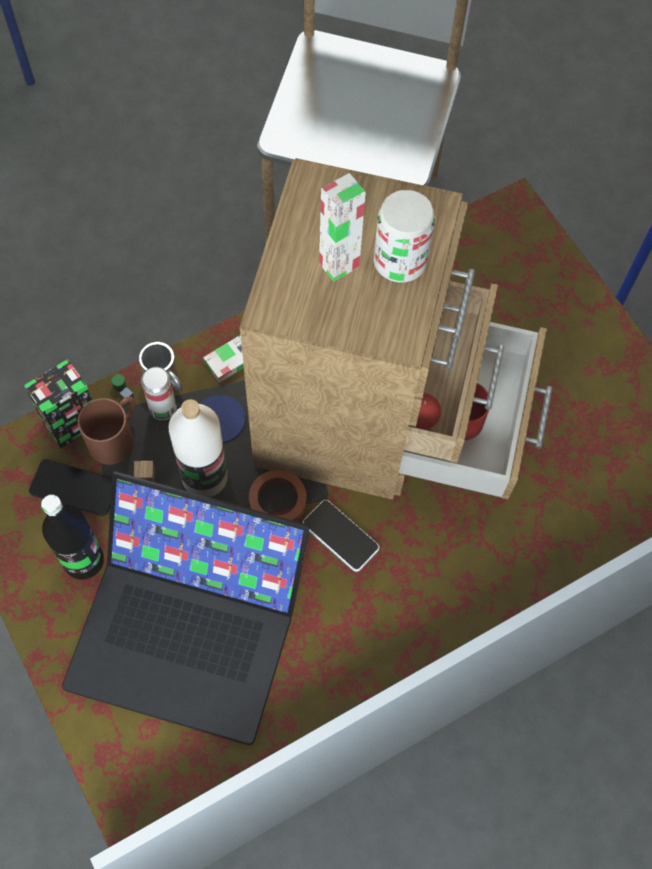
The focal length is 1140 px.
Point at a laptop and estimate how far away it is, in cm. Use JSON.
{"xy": [189, 609], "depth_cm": 206.8}
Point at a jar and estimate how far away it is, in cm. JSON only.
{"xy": [403, 236], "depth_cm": 161.9}
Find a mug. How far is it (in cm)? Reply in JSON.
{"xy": [104, 426], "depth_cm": 221.8}
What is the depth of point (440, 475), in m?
2.038
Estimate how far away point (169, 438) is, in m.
2.215
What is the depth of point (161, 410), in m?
2.183
